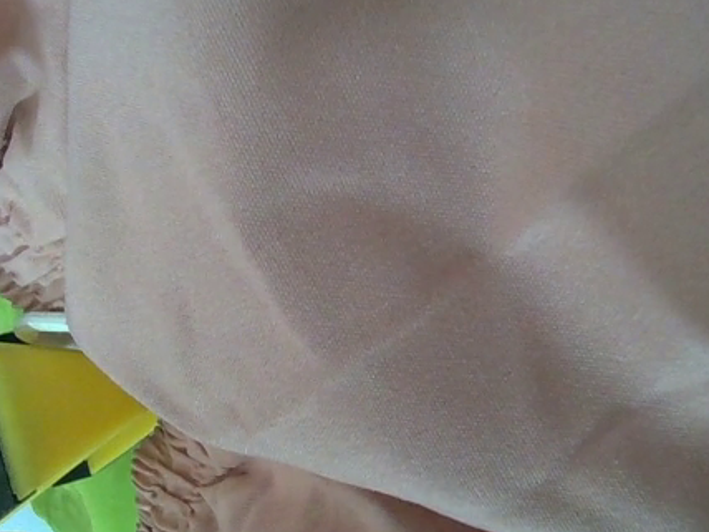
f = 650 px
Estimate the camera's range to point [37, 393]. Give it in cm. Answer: Looks like 14.6 cm.
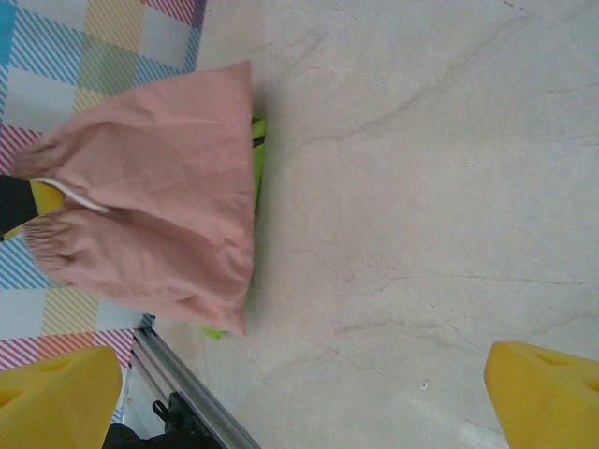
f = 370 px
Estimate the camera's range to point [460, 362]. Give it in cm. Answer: Looks like 25.8 cm.
